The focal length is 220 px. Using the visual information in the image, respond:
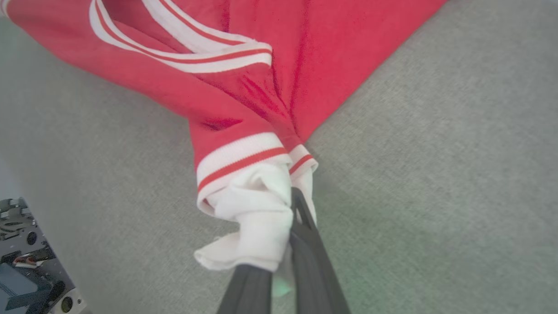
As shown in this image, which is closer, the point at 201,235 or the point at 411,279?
the point at 411,279

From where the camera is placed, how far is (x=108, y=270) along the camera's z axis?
0.551ft

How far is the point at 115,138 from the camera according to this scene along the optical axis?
0.616 ft

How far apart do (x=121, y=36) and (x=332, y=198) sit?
0.635ft

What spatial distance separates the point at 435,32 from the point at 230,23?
16.2cm

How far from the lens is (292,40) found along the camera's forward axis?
16.3 cm

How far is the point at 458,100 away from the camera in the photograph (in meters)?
0.156

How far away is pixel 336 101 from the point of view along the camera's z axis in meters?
0.158

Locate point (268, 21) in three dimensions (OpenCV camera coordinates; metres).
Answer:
(-0.008, -0.102, 0.169)

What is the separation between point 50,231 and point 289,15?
0.266 meters

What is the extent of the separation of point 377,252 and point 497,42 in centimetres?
19.2

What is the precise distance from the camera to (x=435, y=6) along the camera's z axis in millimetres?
178

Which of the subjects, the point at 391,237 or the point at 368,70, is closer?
the point at 391,237

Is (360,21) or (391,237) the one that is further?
(360,21)

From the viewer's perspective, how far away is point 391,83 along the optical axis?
163 millimetres

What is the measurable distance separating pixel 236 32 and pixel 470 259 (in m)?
0.217

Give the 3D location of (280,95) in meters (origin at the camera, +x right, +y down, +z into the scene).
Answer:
(0.001, -0.041, 0.152)

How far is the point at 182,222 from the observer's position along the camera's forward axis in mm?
162

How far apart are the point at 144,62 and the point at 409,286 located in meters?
0.220

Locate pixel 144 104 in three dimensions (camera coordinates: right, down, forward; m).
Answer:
(-0.113, -0.044, 0.188)

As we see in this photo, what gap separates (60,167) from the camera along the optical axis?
0.196m
